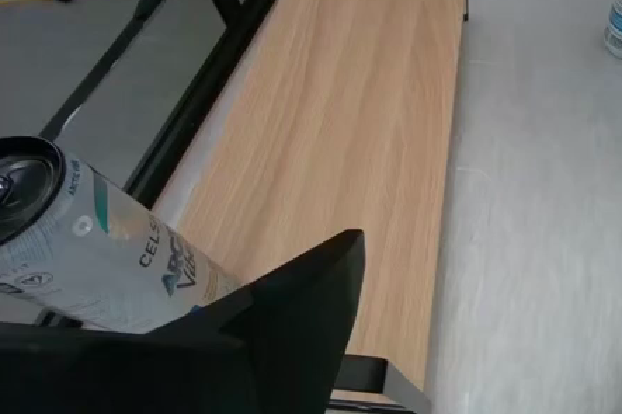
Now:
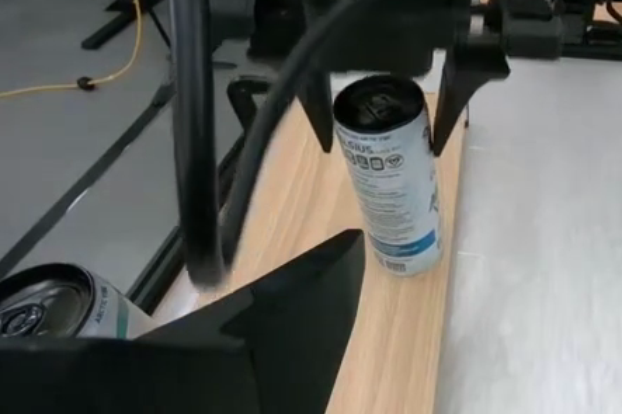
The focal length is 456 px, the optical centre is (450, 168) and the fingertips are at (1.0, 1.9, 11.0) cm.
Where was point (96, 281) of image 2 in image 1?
[65, 155]
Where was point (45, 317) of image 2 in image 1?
[14, 189]
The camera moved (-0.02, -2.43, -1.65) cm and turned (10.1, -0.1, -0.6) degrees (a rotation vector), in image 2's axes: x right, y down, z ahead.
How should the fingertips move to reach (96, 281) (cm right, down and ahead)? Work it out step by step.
Match in image 1: (65, 155)
Lens distortion: small
With the camera's turn undone = (65, 155) rotated by (-10.1, 0.1, 0.6) degrees = (62, 232)
Parallax in y = 232 - 281 = -49 px
Pixels from centre = 232 - 168 = 64 px
Depth = (focal length * move down - pixels from centre * move ahead) / parallax = (456 * (-2.43) - 64 * (-1.65)) / (-49) = (-1108.08 - (-105.6)) / (-49) = -1002.48 / (-49) = 20.5 cm
Right of the camera ≈ -16.2 cm
Down from the camera ≈ 5.1 cm
From the fingertips = (right, down, depth) - fingertips = (-16.2, 5.1, 20.5) - (1.0, 1.9, 11.0) = (-17.2, 3.2, 9.5) cm
Between the fingers? no
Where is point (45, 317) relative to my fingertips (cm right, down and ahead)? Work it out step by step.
Match in image 1: (14, 189)
Lens distortion: small
With the camera's turn undone = (14, 189) rotated by (-10.1, 0.1, 0.6) degrees = (5, 266)
Parallax in y = 266 - 317 = -51 px
Pixels from centre = 266 - 168 = 98 px
Depth = (focal length * move down - pixels from centre * move ahead) / parallax = (456 * (-2.43) - 98 * (-1.65)) / (-51) = (-1108.08 - (-161.7)) / (-51) = -946.38 / (-51) = 18.6 cm
Right of the camera ≈ -16.8 cm
Down from the camera ≈ 6.2 cm
From the fingertips = (right, down, depth) - fingertips = (-16.8, 6.2, 18.6) - (1.0, 1.9, 11.0) = (-17.8, 4.3, 7.6) cm
Between the fingers? no
